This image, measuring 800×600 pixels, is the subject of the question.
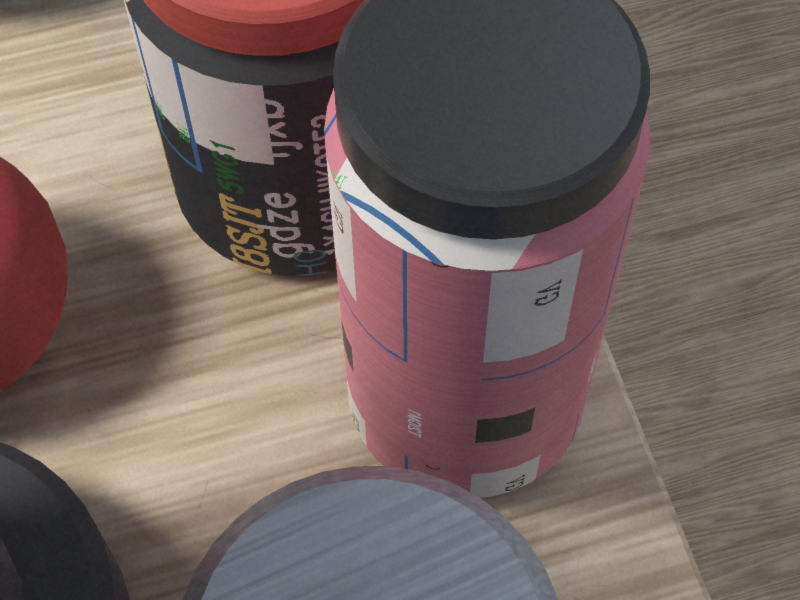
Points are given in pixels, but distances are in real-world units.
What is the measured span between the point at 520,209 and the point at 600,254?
0.104ft

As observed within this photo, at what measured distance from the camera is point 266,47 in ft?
1.049

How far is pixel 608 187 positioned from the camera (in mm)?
265

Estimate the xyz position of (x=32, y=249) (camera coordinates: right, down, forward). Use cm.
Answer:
(-9.0, -1.2, 35.9)

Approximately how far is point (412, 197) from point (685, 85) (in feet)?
3.831

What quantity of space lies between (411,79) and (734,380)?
1016mm

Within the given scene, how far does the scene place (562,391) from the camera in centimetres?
33.2

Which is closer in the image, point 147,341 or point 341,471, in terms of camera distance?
point 341,471

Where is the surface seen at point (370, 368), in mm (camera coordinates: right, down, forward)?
(-7, 16, 331)

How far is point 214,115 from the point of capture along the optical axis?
34.2 centimetres

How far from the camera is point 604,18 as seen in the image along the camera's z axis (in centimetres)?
27.0

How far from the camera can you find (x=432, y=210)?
0.259 meters

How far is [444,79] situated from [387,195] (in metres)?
0.023

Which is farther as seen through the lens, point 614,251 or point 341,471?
point 614,251

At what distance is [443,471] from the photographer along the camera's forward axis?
1.178ft

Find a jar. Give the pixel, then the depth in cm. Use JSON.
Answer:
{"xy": [481, 223], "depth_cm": 25.9}

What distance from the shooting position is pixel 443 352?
0.988 feet

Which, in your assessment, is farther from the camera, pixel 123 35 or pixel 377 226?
pixel 123 35
